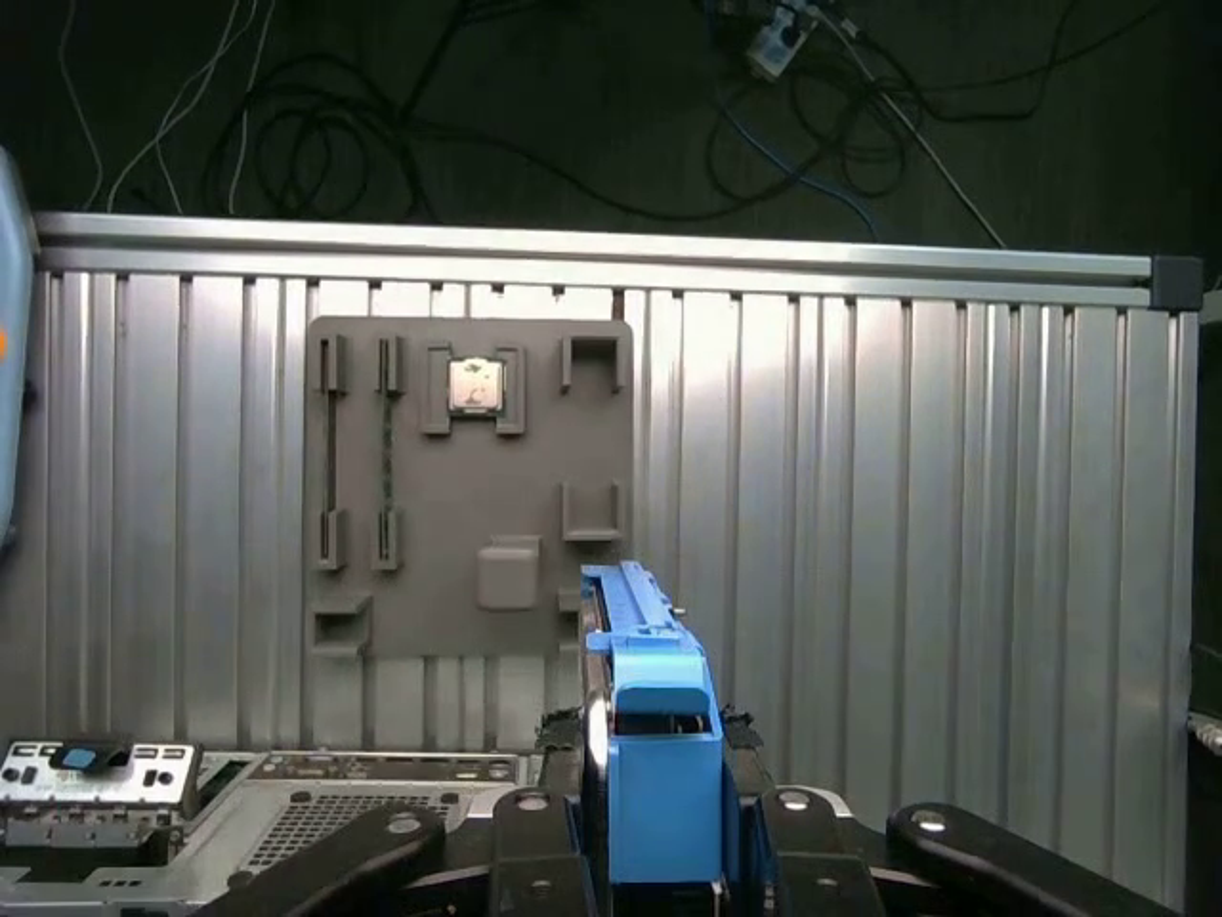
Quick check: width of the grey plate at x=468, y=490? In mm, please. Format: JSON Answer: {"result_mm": 204}
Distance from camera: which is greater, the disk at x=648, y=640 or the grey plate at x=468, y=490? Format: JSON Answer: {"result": "grey plate"}
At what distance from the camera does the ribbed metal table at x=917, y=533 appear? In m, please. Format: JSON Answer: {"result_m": 0.517}
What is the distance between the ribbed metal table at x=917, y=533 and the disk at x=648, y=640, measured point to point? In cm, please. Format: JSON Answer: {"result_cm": 41.5}
